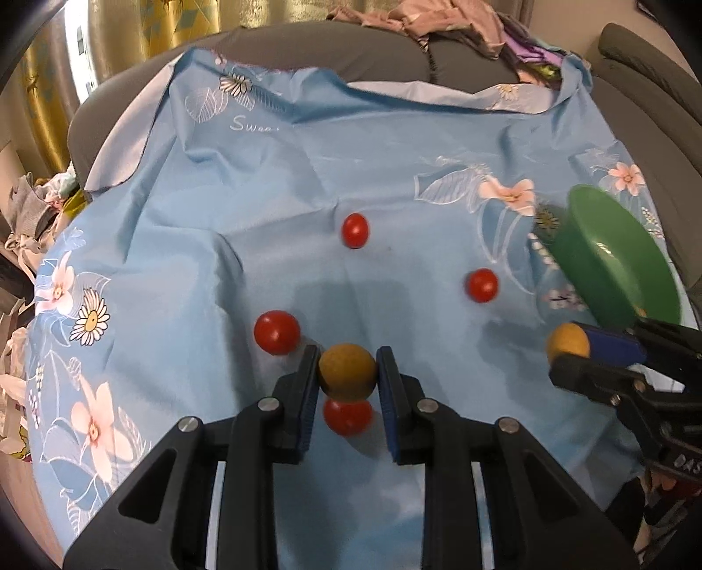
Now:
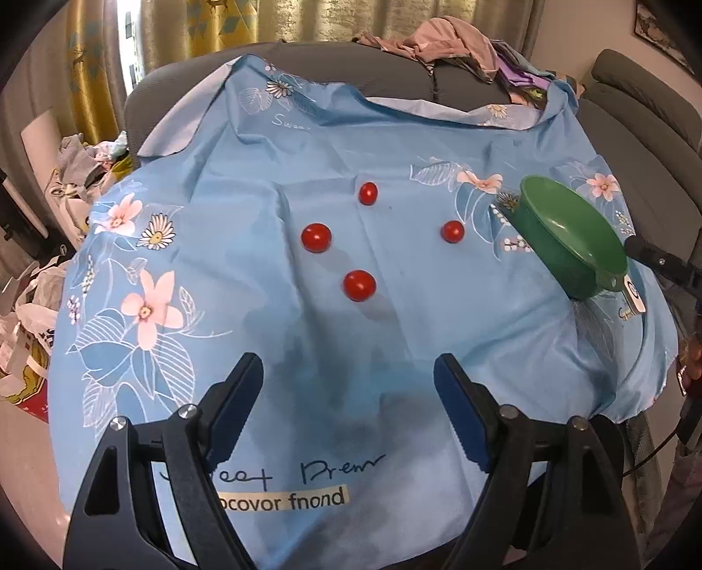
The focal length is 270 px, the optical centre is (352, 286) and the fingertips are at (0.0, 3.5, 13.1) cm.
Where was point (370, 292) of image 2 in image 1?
[365, 421]
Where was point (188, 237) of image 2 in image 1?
[121, 324]
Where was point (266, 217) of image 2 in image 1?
[202, 300]
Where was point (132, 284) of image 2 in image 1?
[76, 390]
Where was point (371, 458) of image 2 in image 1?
out of view
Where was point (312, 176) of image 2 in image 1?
[270, 214]
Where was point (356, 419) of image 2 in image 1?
out of view
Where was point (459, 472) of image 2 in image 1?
out of view
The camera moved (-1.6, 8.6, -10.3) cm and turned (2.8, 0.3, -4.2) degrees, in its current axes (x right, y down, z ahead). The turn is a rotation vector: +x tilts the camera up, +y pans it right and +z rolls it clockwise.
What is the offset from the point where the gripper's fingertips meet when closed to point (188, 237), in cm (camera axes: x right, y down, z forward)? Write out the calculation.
Match in image 1: (121, 324)
Lens distortion: too large to triangulate
Estimated depth ≈ 27.8 cm
Right of the camera ≈ -19.7 cm
Down from the camera ≈ -5.9 cm
From the fingertips = (right, down, depth) − fingertips = (-19.7, -5.9, 27.8) − (0.0, 3.5, 13.1) = (-19.7, -9.4, 14.7) cm
Between the fingers? no
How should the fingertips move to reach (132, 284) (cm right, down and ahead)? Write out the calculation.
Match in image 1: (76, 390)
Lens distortion: too large to triangulate
Estimated depth ≈ 22.7 cm
Right of the camera ≈ -24.6 cm
Down from the camera ≈ -0.2 cm
From the fingertips = (right, down, depth) − fingertips = (-24.6, -0.2, 22.7) − (0.0, 3.5, 13.1) = (-24.6, -3.7, 9.6) cm
Between the fingers? no
